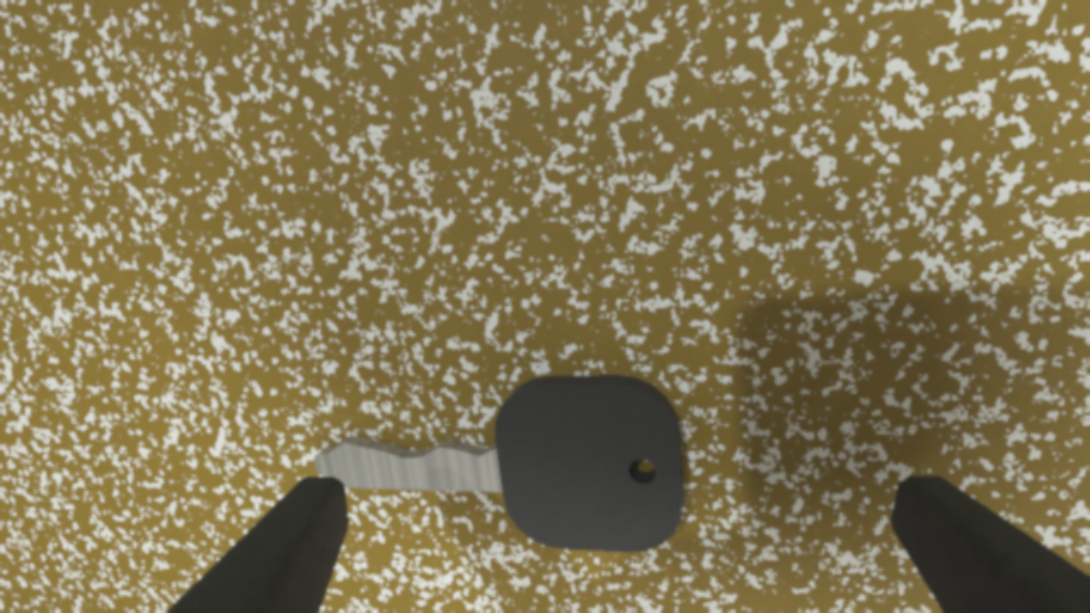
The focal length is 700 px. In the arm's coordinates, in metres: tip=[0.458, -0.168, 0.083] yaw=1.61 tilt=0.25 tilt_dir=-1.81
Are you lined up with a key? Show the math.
Key: at (552, 464)
Where the gripper would land: (632, 453)
Gap right in the picture ≈ -0.012 m
Gap up in the picture ≈ -0.004 m
Picture right, in the arm's axes = (cos(yaw), sin(yaw)) = (cos(1.61), sin(1.61)) = (-0.039, 0.999)
Picture up, in the arm's axes = (-sin(yaw), cos(yaw)) = (-0.999, -0.039)
Move = gap right · picture right + gap up · picture up = -0.012 · (-0.039, 0.999) + (-0.004) · (-0.999, -0.039) = (0.004, -0.012) m
New position = tip + move = (0.458, -0.168) + (0.004, -0.012) = (0.462, -0.180) m
Length of the move = √(0.004² + (-0.012)²) = 0.013 m
Lined up (within 0.02 m)? 0.013 < 0.02, so yes
